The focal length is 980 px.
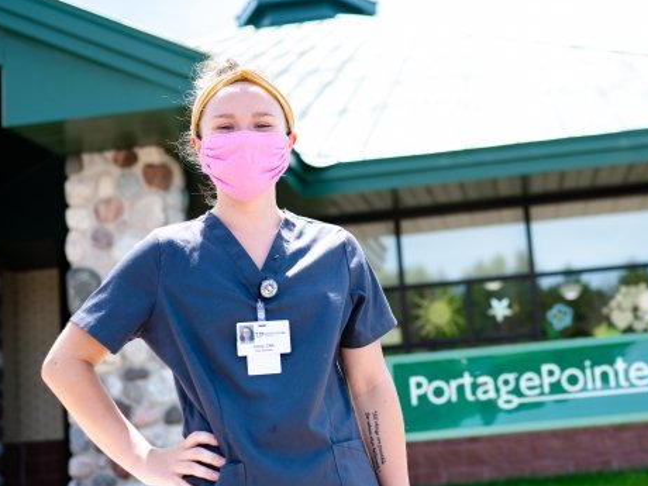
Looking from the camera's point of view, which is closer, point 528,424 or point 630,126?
point 528,424

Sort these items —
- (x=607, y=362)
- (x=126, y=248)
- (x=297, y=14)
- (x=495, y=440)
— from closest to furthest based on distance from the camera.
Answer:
(x=607, y=362) → (x=126, y=248) → (x=495, y=440) → (x=297, y=14)

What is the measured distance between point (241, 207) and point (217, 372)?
0.35 meters

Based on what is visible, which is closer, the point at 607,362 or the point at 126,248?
the point at 607,362

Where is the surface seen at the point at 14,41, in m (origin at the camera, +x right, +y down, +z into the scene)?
(-1.97, -1.28, 6.44)

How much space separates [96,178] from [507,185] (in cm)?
379

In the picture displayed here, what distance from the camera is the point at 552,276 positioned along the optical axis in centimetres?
919

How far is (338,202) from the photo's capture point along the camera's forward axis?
8.94m

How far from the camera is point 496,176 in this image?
24.9 ft

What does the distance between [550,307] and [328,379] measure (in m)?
7.71

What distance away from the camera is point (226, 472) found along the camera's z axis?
161 cm

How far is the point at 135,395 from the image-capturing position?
21.2 feet

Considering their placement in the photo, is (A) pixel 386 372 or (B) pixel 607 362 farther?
(B) pixel 607 362

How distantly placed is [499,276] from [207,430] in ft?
25.7

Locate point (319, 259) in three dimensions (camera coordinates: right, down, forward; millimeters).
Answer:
(-8, 30, 1736)

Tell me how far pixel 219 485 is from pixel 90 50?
16.5ft

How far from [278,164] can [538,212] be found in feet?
25.5

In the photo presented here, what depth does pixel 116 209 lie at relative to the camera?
671 centimetres

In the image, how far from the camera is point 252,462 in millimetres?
1587

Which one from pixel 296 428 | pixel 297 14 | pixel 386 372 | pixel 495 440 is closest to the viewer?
pixel 296 428

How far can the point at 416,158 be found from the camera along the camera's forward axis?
299 inches

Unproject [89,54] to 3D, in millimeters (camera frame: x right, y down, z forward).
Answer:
(-1445, -1167, 6205)

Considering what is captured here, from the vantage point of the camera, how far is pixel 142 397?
6.43 metres
